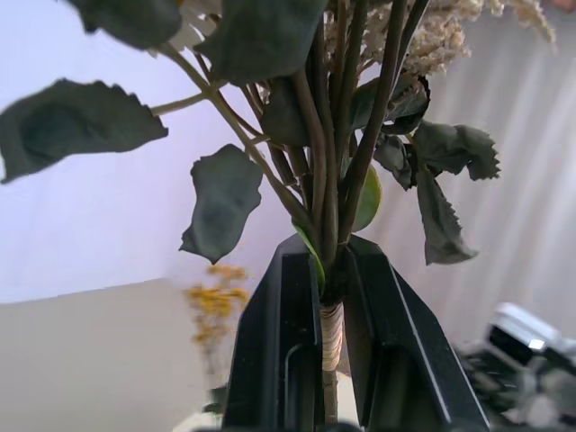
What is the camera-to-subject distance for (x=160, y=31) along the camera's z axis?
0.072 metres

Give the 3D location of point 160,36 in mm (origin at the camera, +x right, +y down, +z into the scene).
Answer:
(-26, -37, 72)

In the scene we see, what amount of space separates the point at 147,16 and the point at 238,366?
0.069m

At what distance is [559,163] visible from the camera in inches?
39.78

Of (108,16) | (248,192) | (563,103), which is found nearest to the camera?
(108,16)

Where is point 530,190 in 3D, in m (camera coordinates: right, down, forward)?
(0.721, -0.082, 1.040)

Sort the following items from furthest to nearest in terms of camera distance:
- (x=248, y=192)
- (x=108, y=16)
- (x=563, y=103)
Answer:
(x=563, y=103), (x=248, y=192), (x=108, y=16)

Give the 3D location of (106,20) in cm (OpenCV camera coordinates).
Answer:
(-3.6, -3.9, 6.9)

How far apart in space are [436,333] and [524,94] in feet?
4.184

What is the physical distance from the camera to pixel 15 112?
0.253 feet

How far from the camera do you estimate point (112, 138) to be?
8.5 centimetres

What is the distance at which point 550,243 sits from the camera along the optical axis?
3.282 ft

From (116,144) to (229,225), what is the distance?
3.4cm

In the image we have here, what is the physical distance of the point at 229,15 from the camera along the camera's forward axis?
0.069m

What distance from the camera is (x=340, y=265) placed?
87 millimetres

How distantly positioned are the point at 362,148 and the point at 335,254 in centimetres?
2.6

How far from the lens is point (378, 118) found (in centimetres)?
8.2

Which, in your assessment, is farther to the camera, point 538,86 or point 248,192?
point 538,86

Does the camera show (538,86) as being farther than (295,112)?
Yes

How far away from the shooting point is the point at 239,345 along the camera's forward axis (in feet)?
0.209

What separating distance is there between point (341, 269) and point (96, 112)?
6.9cm
